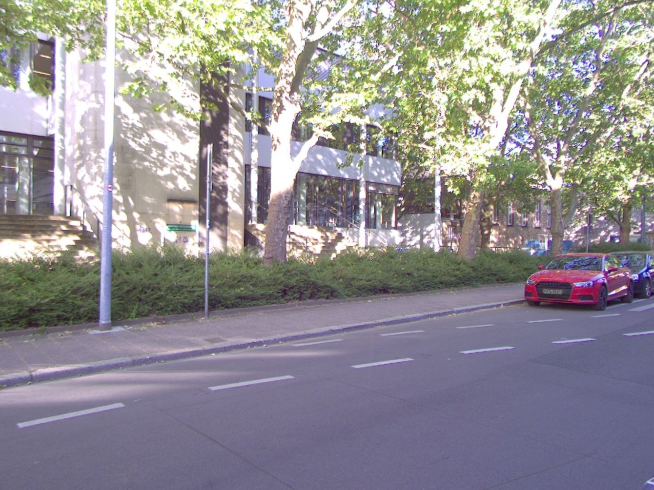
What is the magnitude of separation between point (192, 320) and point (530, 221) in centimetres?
5518

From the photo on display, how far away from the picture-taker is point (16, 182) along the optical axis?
61.3 ft

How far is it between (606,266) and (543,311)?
2.69 metres

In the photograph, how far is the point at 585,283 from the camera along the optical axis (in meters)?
12.8

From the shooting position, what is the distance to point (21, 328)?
690cm

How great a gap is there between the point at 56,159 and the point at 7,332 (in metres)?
10.3

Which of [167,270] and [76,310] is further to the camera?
[167,270]

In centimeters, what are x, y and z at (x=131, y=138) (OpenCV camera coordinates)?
(-678, -358, 1613)

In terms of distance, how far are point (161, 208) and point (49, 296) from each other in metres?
9.95

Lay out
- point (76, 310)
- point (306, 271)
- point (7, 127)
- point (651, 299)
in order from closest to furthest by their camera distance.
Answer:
point (76, 310)
point (306, 271)
point (651, 299)
point (7, 127)

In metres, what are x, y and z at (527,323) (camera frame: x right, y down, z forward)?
(3.95, 1.49, 10.15)

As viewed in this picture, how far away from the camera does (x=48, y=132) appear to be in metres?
18.2

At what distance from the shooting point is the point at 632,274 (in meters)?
14.7

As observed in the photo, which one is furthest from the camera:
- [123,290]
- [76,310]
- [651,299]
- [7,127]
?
[7,127]

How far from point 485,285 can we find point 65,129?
1567cm

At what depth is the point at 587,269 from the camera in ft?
43.5

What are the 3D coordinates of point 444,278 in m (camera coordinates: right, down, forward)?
(3.61, 1.01, 15.59)

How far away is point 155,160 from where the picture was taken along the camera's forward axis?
1679cm

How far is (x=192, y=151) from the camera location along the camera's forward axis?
58.6ft

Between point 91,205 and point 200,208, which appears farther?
point 200,208

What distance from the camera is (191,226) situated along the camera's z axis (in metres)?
17.9

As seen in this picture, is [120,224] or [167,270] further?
[120,224]

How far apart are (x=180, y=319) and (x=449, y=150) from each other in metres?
12.4
